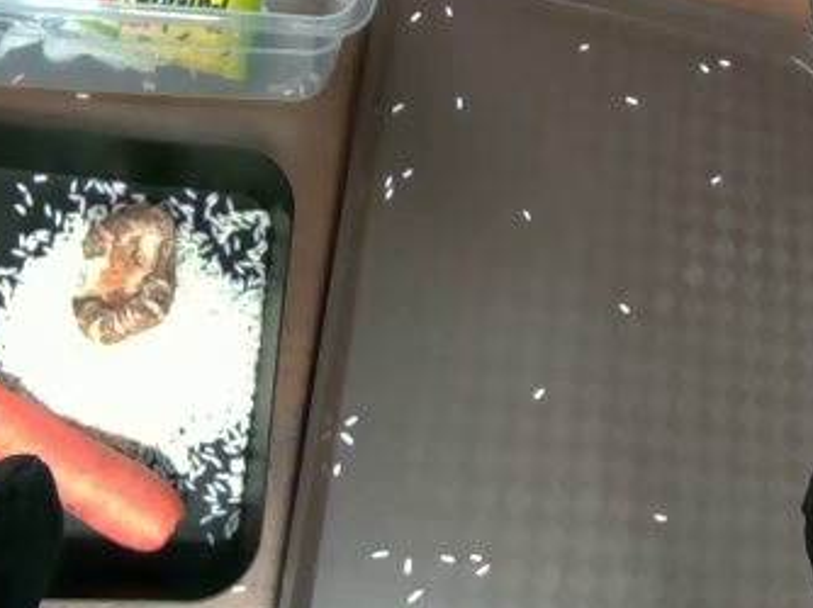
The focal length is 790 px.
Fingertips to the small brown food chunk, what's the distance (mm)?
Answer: 274
